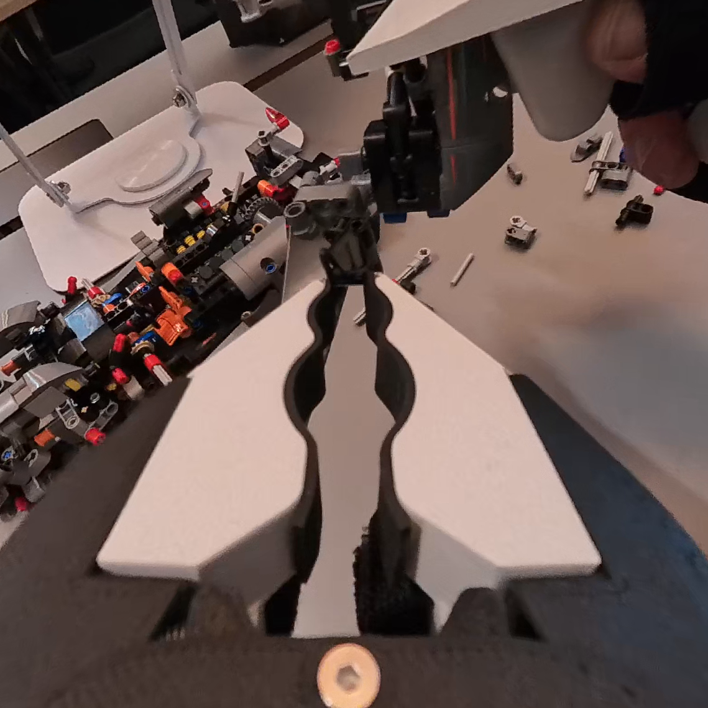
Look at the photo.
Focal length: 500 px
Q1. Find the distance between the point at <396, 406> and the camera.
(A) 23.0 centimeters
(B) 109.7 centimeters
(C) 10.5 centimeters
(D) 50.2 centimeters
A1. C

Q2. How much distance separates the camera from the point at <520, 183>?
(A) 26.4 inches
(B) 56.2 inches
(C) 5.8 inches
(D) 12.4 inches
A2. D

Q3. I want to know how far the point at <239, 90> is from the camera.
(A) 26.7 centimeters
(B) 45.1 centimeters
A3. B

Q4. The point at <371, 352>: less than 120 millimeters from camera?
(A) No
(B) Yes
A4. A

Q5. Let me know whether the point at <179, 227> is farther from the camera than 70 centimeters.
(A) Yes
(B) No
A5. B

